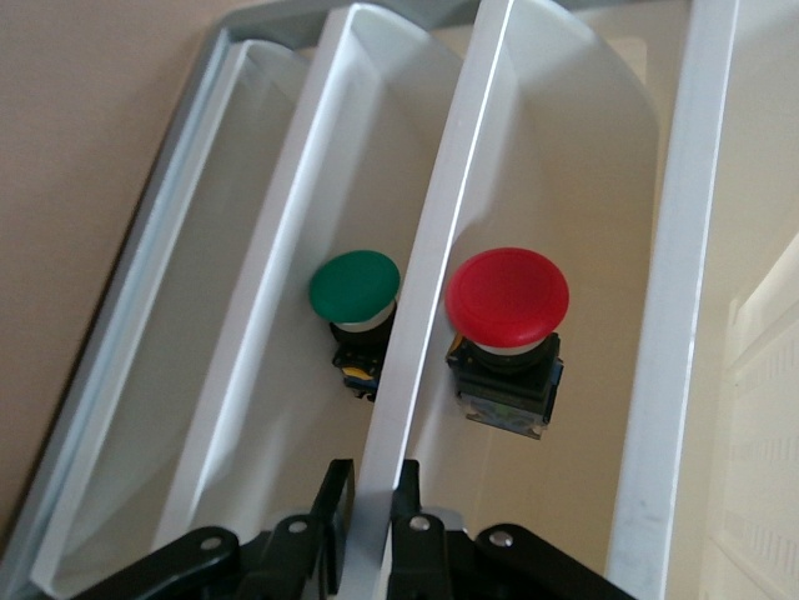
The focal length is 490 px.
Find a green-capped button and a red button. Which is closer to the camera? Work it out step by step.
Green-capped button: pixel (356, 284), depth ≈ 21.0 cm
Red button: pixel (506, 299), depth ≈ 15.1 cm
Depths: 15.1 < 21.0
Closer to the camera: red button
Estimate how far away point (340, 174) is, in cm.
21.0
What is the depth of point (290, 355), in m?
0.204
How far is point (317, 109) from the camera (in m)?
0.191
